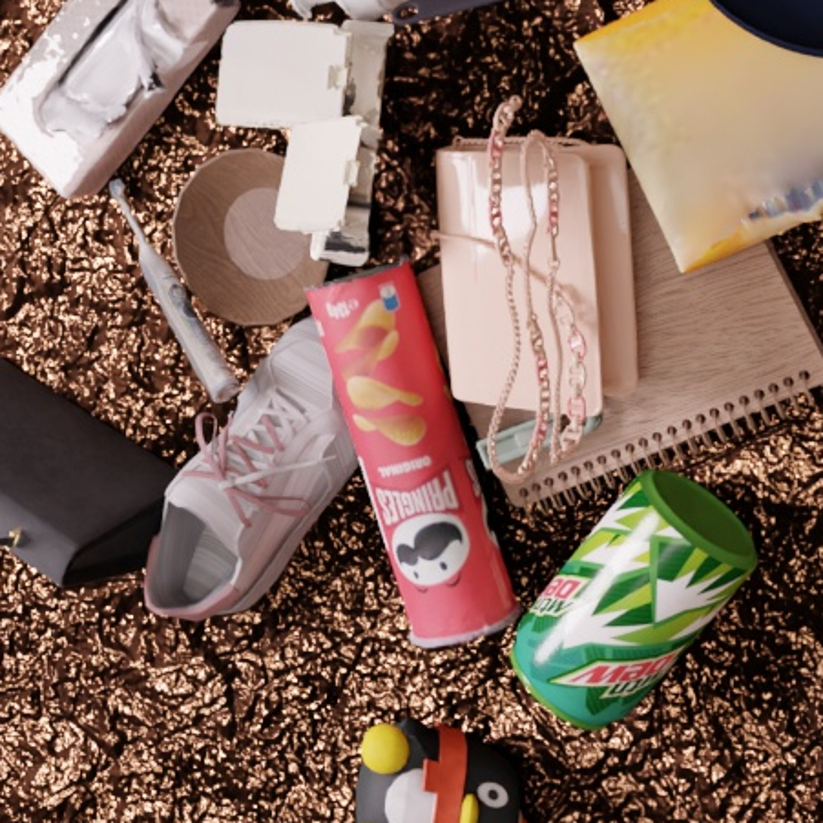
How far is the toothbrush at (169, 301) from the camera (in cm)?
112.0
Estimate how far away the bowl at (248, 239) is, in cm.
110.3
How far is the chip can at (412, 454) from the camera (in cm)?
104.0
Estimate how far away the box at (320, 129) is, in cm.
97.2
